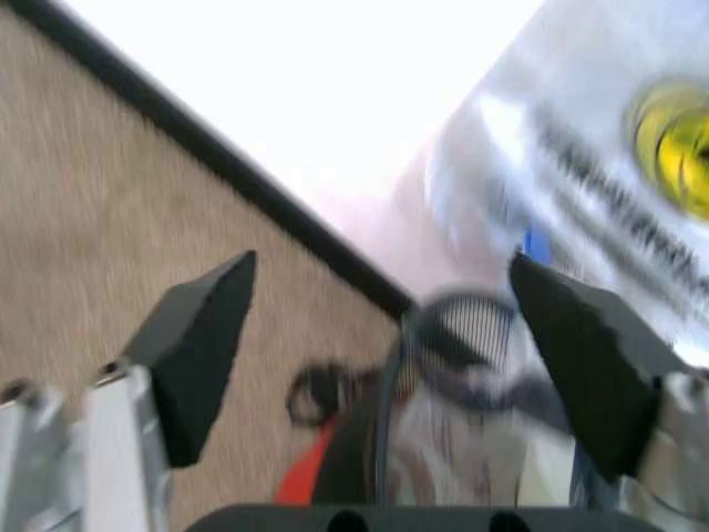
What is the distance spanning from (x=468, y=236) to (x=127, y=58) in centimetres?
42.3

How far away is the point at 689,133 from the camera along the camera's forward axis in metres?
0.29

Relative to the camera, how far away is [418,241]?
0.47 meters

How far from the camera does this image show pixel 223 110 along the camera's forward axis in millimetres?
433

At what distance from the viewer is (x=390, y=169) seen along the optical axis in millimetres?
423

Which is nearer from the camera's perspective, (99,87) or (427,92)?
(427,92)

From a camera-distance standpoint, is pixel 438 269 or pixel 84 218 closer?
pixel 84 218

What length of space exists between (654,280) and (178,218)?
521 millimetres

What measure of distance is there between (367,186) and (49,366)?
0.35 m

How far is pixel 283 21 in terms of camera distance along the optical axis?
35.6 cm

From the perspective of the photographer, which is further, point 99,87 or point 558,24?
point 99,87

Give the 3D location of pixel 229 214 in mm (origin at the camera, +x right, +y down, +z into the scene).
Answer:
(-163, -53, 475)

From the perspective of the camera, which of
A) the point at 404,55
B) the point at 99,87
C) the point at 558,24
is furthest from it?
the point at 99,87

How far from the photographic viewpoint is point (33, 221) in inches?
13.84

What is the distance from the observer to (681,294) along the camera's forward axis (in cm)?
35.3

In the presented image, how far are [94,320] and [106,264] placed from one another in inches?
1.91

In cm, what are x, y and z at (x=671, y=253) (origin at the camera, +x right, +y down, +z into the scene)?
(30.3, -1.0, 33.8)

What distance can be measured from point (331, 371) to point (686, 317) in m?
0.39

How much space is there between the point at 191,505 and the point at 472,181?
0.36m

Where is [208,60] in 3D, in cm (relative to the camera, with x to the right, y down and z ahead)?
(-16.2, -17.4, 40.0)

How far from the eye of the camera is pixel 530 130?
31.9 centimetres

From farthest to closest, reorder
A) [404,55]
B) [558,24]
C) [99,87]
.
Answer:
[99,87] > [404,55] > [558,24]

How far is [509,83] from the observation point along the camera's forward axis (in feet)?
1.00
